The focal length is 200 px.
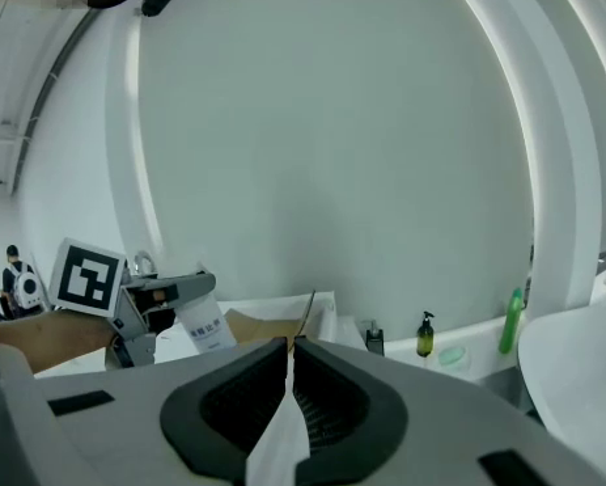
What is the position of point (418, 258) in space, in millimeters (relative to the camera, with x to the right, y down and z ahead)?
(377, 53, 600)

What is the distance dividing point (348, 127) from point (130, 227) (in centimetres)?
90.8

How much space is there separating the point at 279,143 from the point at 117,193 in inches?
27.03

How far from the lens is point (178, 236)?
0.761 m

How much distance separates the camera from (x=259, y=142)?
23.72 inches

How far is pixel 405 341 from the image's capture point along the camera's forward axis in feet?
2.275

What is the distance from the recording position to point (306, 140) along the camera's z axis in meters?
0.575

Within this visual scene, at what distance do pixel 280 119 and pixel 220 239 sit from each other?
1.577 ft

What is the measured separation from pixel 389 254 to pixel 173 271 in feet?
2.978

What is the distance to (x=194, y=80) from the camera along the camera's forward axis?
23.01 inches

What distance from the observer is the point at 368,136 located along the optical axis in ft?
1.765

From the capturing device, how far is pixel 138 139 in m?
0.682

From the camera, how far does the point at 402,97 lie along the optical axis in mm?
485

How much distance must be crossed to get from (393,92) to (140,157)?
1053 mm

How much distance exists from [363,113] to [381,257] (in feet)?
1.497

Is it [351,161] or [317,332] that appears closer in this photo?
[317,332]

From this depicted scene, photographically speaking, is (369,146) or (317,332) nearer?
(317,332)

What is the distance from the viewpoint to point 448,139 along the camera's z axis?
488 mm

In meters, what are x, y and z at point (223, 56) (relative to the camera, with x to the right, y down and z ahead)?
(-0.297, -0.708, 0.542)

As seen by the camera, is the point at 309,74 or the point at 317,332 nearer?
the point at 317,332

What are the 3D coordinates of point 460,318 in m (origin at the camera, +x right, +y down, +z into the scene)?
(0.600, 0.292, 0.624)

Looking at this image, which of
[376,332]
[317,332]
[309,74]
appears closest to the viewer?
[317,332]

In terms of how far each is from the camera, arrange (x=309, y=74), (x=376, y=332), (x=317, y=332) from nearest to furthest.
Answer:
(x=317, y=332)
(x=309, y=74)
(x=376, y=332)
